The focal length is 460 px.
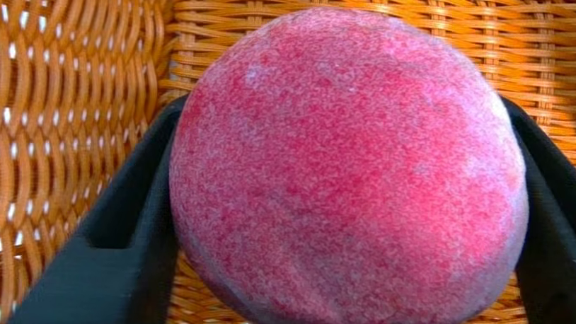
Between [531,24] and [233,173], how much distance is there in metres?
0.149

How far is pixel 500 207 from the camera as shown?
8.2cm

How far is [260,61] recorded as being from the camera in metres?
0.089

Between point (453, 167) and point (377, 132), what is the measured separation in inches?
0.57

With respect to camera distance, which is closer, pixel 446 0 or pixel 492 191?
pixel 492 191

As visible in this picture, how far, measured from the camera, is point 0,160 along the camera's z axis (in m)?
0.113

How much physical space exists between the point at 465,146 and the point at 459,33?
111 mm

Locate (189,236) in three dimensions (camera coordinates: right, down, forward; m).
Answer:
(-0.019, 0.014, 0.091)

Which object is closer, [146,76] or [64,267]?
[64,267]

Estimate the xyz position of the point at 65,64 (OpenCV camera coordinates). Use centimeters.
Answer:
(-6.4, -2.8, 13.1)

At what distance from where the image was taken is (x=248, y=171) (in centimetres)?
8.4

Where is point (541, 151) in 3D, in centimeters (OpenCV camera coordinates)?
(5.9, -0.2, 10.5)

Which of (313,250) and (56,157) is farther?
(56,157)

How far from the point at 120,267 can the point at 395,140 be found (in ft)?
0.170

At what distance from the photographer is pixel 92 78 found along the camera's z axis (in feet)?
0.467

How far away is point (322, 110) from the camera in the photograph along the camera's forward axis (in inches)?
3.25

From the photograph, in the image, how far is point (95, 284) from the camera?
77 mm

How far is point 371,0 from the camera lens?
176 mm

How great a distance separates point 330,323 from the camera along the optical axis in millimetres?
83

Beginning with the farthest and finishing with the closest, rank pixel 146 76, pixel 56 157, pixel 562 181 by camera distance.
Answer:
1. pixel 146 76
2. pixel 56 157
3. pixel 562 181

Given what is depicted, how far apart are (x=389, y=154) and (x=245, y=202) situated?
0.027 metres

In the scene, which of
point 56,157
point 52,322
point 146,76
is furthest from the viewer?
point 146,76

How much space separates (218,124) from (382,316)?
0.046 m
